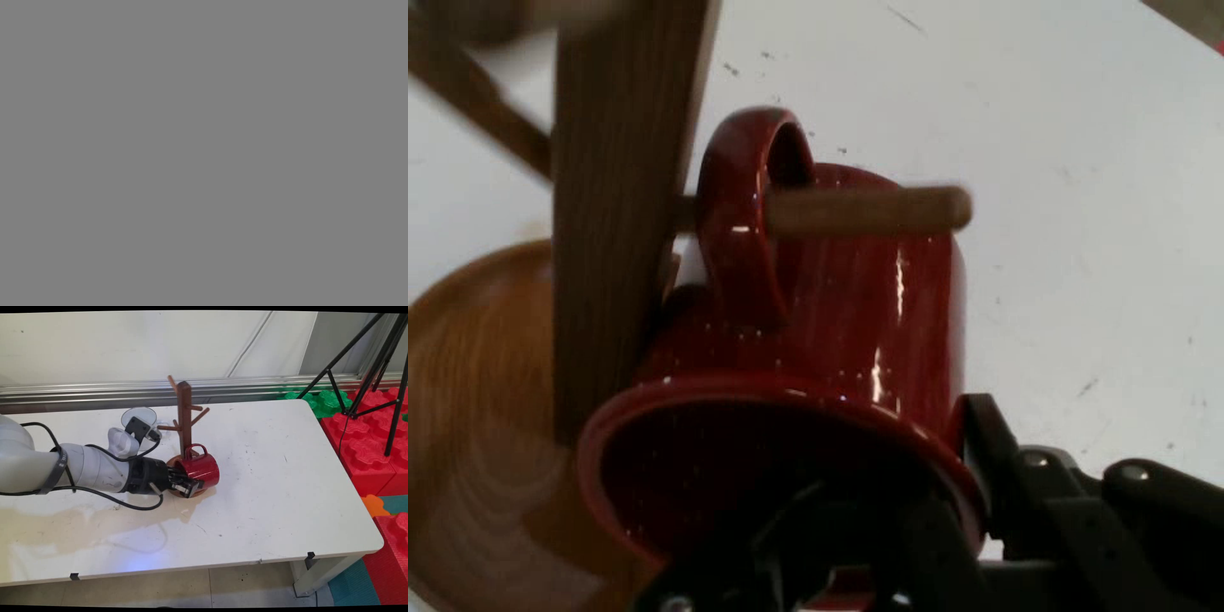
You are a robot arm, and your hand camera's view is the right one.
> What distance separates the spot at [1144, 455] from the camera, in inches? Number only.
13.3
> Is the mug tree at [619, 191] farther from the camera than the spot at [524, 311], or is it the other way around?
spot at [524, 311]
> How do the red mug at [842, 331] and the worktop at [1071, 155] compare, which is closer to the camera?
red mug
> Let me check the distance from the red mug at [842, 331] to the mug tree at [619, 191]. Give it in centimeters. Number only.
4.7
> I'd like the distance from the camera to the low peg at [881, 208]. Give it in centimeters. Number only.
14.0
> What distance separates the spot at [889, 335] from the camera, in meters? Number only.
0.147
